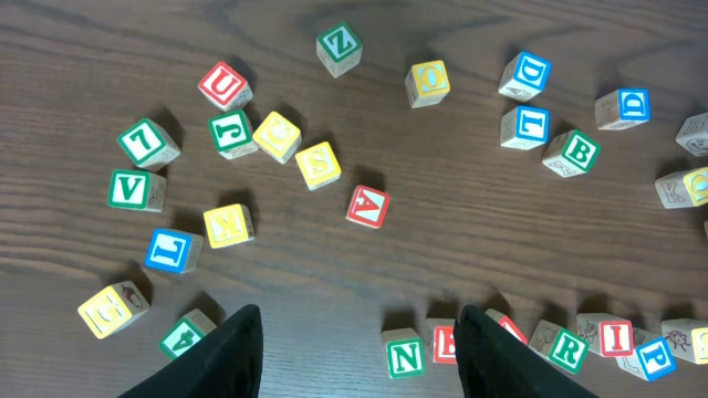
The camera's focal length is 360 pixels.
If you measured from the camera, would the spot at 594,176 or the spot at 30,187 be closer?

The spot at 30,187

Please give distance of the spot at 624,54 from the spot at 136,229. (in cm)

50.2 cm

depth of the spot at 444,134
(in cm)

34.2 cm

